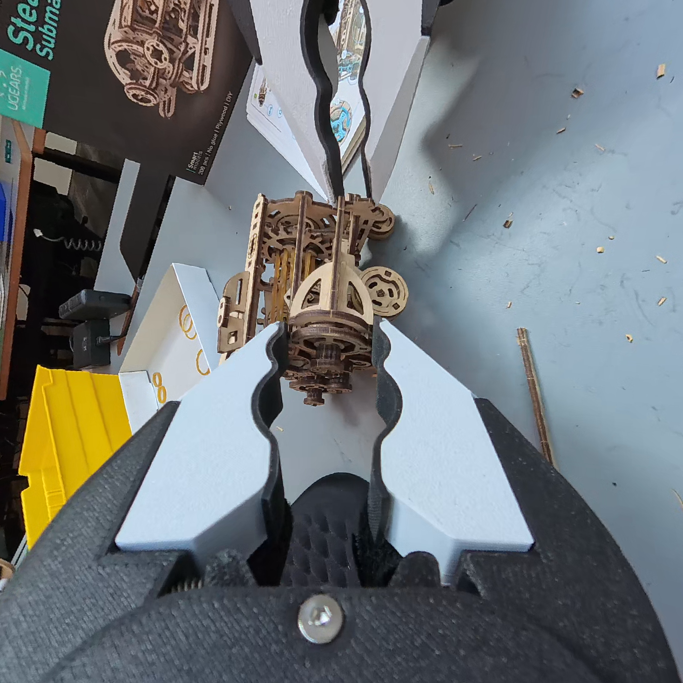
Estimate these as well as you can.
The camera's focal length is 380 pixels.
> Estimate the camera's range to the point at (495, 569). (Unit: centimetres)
~5.8 cm
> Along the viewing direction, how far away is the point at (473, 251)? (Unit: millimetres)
~193 mm
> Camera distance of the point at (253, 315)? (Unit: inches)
~6.8 in
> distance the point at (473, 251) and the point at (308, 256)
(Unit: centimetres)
~8.3 cm
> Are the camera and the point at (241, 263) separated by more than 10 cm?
yes
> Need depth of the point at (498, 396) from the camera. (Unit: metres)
~0.180 m
